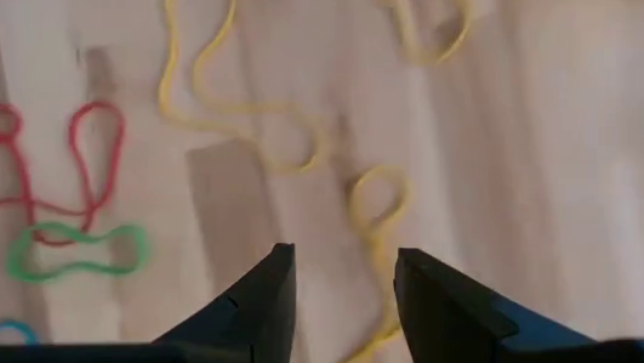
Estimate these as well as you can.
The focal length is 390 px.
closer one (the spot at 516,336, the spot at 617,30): The spot at 516,336
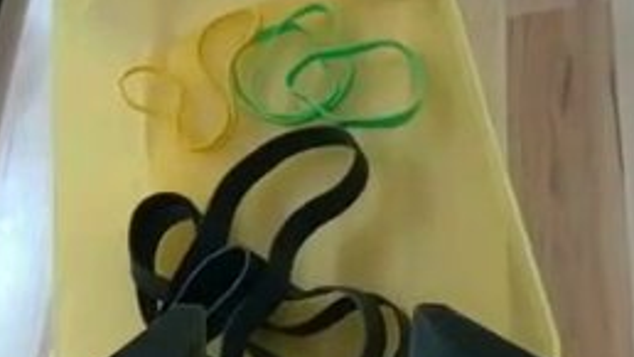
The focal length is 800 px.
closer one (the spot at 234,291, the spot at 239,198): The spot at 234,291
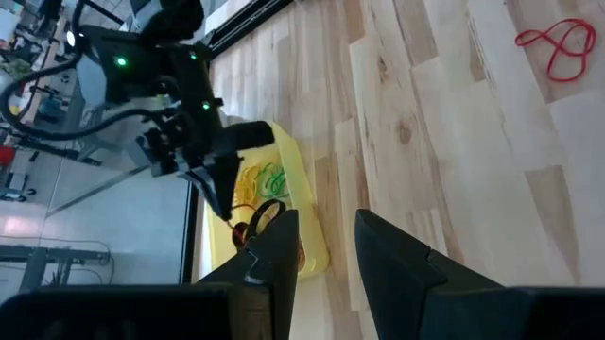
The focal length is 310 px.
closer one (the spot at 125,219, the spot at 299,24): The spot at 299,24
